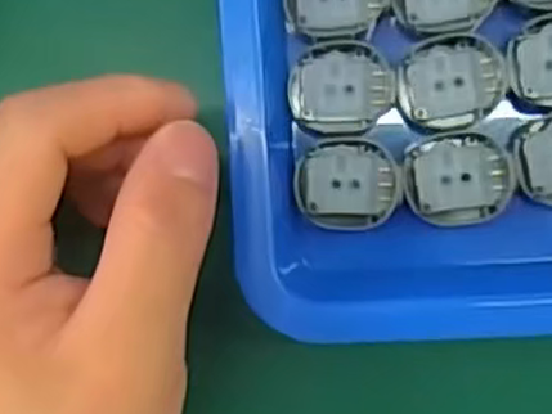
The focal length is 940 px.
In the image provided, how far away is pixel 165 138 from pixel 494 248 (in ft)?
0.329

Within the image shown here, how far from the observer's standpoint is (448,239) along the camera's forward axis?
10.31 inches

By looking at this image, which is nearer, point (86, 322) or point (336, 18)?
point (86, 322)

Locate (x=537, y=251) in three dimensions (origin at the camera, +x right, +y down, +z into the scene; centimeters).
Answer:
(6.9, 1.2, 26.0)

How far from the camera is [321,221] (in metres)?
0.261

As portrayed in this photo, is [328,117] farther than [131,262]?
Yes

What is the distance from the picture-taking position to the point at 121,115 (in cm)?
21.6

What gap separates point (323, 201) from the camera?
0.262 meters

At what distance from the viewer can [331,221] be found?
0.858 ft

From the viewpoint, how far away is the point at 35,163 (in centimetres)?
19.9

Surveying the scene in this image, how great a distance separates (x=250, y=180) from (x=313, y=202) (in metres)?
0.020

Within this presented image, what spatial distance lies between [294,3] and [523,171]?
3.05 inches

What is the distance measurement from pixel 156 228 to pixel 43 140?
31 mm

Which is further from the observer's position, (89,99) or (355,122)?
(355,122)

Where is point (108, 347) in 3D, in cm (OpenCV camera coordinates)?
(-3.7, 3.1, 20.4)

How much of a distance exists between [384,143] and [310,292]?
1.83 inches

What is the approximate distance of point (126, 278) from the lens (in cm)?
20.4

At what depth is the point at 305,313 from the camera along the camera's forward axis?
251mm

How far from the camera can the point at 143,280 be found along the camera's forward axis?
0.204 meters

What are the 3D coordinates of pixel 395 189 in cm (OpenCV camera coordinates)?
(3.3, -0.5, 26.3)

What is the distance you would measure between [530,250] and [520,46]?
0.055m
